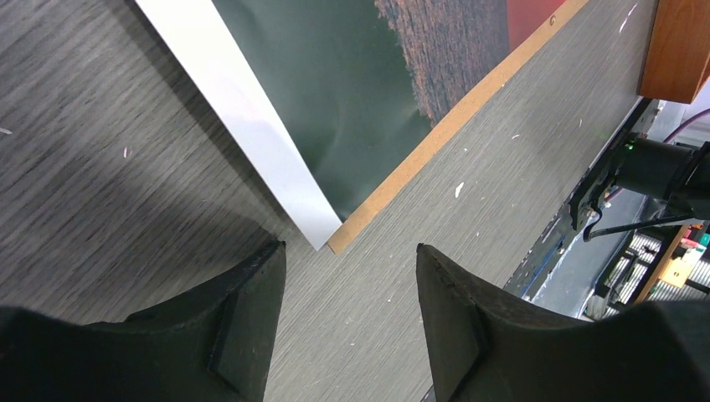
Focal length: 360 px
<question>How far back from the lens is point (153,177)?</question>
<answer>About 0.11 meters from the camera.</answer>
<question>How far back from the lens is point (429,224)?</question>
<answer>About 0.22 meters from the camera.</answer>
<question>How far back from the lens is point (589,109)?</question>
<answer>About 0.33 meters from the camera.</answer>
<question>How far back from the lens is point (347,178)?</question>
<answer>About 0.15 meters from the camera.</answer>
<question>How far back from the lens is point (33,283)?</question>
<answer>About 0.10 meters from the camera.</answer>
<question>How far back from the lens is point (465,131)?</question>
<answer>About 0.21 meters from the camera.</answer>
